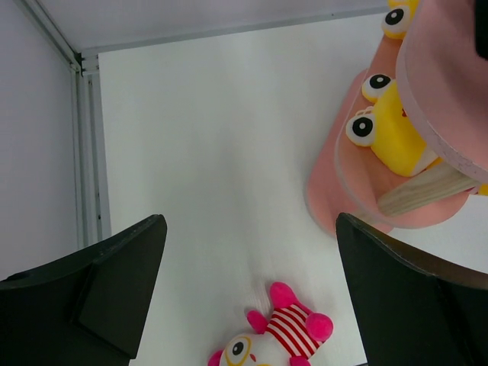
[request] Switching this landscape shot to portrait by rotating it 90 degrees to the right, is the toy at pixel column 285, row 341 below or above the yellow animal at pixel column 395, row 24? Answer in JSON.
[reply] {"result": "above"}
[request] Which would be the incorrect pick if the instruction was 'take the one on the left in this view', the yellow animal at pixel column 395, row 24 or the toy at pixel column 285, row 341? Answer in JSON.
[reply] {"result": "the yellow animal"}
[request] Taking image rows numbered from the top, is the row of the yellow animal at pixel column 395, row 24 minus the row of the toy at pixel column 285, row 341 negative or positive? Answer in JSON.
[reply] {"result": "negative"}
